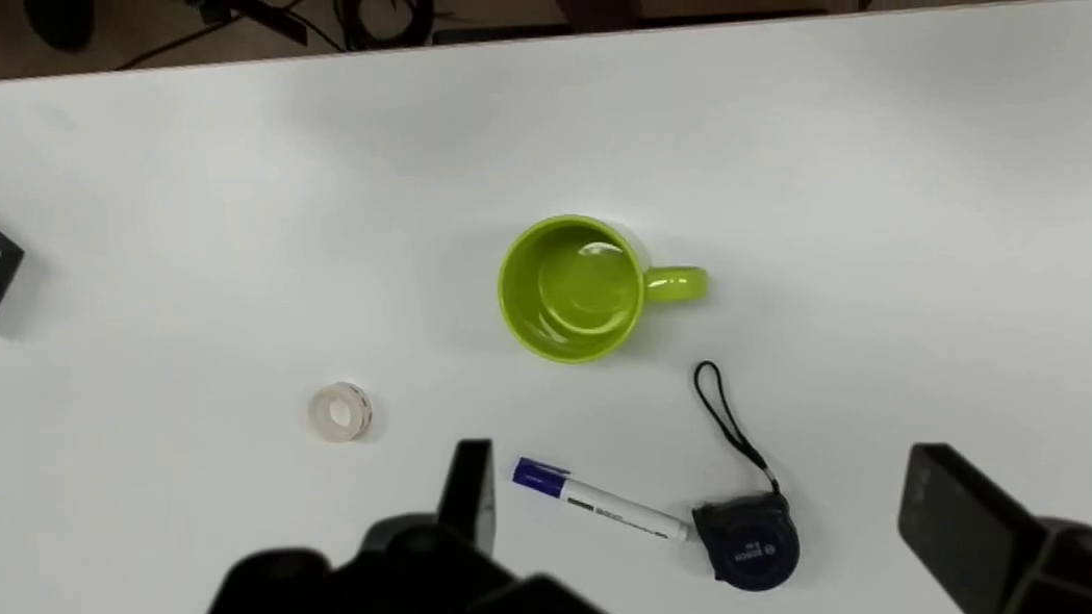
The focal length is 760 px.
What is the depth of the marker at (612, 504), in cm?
54.5
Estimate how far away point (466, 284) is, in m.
0.545
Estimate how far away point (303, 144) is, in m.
0.546
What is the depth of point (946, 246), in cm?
48.7
